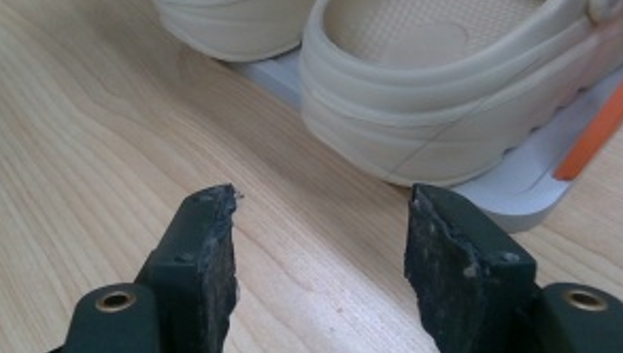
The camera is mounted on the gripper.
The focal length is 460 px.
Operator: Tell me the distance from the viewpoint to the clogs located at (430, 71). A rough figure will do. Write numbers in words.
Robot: Fifteen centimetres
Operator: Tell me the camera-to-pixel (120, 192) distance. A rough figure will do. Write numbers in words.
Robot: Twenty-one centimetres
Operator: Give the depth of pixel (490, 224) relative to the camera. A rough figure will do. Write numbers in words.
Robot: Nine centimetres
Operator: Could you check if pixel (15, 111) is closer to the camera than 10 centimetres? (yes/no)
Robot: No
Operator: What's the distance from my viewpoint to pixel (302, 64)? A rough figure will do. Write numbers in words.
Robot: Seventeen centimetres
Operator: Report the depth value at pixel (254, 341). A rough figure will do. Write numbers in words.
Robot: Seventeen centimetres
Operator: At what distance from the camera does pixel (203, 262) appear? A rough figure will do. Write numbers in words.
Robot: Seven centimetres
